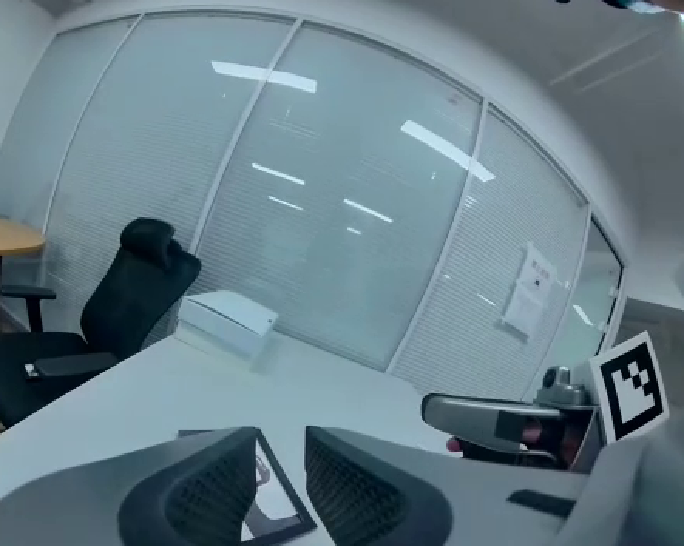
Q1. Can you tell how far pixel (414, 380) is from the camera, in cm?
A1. Roughly 120.9 centimetres

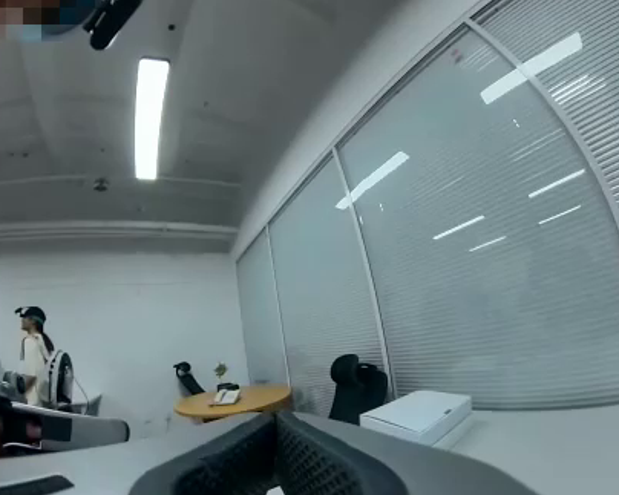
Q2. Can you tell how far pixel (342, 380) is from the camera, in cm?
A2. Roughly 116.4 centimetres

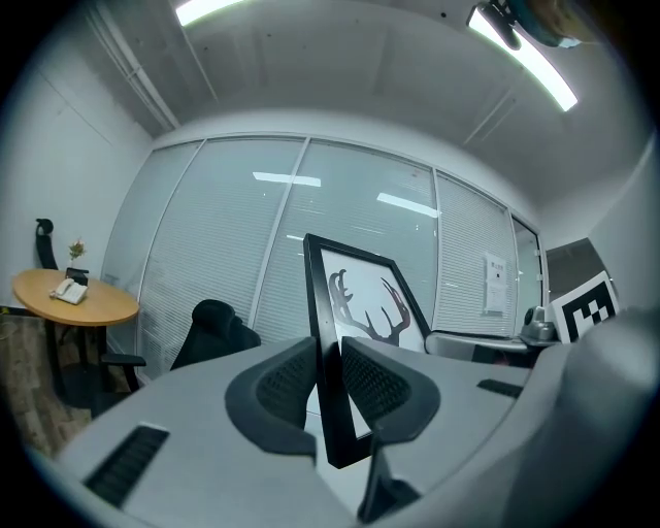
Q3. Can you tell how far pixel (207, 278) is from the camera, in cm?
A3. Roughly 87.9 centimetres

